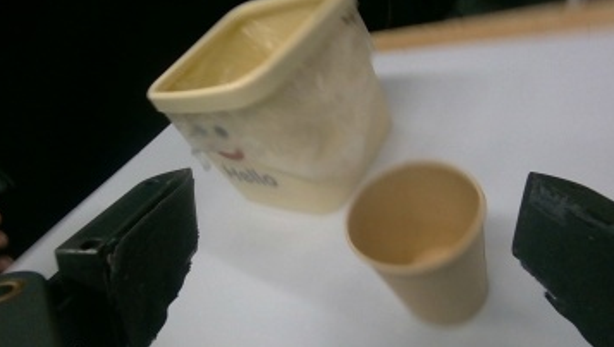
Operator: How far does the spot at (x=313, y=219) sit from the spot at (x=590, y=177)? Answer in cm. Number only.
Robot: 21.4
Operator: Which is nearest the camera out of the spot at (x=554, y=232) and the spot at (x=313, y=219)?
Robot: spot at (x=554, y=232)
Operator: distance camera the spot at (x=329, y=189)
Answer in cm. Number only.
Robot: 32.3
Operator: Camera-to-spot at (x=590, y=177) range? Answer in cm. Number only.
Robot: 24.9
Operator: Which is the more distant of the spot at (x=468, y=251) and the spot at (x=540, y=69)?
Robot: spot at (x=540, y=69)
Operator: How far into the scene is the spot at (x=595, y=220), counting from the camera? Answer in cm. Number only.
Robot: 6.3
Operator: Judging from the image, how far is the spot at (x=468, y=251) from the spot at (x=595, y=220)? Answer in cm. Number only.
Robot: 11.6
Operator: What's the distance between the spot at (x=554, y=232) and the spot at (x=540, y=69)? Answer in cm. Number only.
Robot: 34.4
